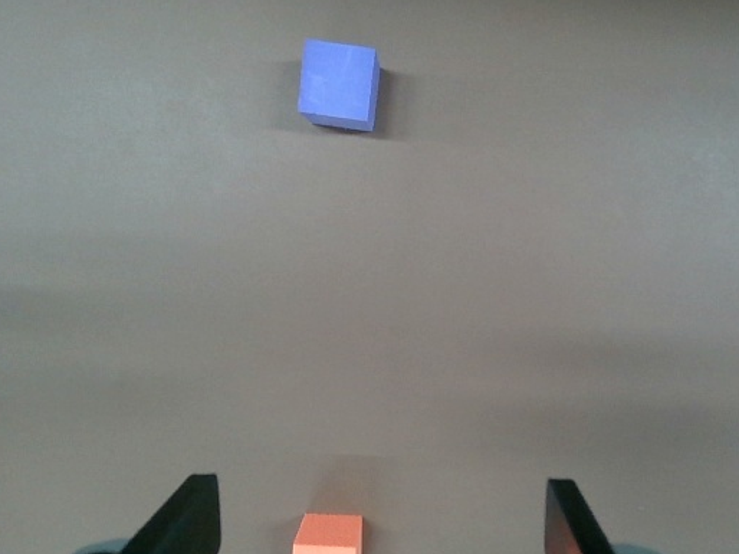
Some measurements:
Query: quick check: the blue block at (340, 79) left or right of the tool tip
Result: left
Query: Report the blue block at (340, 79)'s offset above or below the gripper's aim line in the tool frame. In inches, please. Just the number. Use signs: + is up.
Result: +7.8
Query: The orange block at (327, 543): offset from the fingertips, in the hand frame? In inches, please. Just the number. Use signs: + is right and up and forward.
Result: (-3.1, -8.9, +13.6)
Query: How far forward is the blue block at (340, 79), measured from the fingertips along where the gripper points? In inches, please. Just the number.
Result: 12.9
